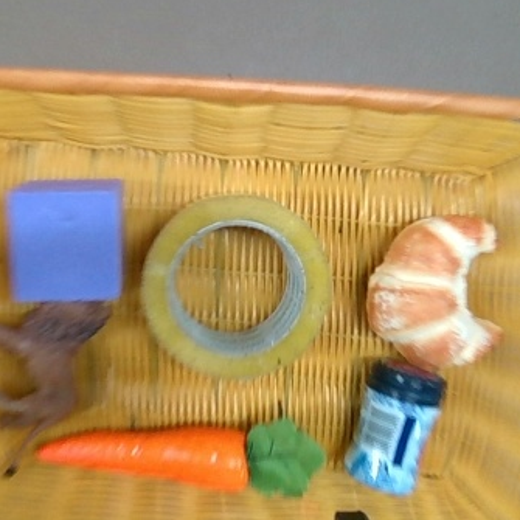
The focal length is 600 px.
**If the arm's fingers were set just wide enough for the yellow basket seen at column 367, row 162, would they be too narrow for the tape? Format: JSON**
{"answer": "no"}

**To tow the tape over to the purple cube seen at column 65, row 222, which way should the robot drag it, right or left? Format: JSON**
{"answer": "left"}

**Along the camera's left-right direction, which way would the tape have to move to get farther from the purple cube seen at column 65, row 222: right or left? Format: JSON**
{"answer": "right"}

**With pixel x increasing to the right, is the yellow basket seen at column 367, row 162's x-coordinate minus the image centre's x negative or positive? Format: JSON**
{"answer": "positive"}

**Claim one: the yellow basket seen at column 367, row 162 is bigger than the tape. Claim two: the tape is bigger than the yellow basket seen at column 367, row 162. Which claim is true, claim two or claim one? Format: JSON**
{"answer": "claim one"}

